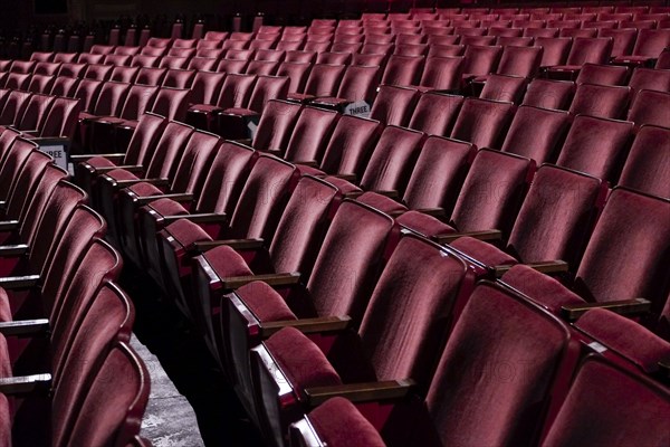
estimated depth of the seat armrest at (361, 391) = 4.10 meters
estimated depth of the seat backrest at (413, 312) = 4.32 meters
estimated depth of the seat cushion at (539, 287) = 4.71 meters
estimated width of the seat armrest at (361, 391) = 0.06 meters
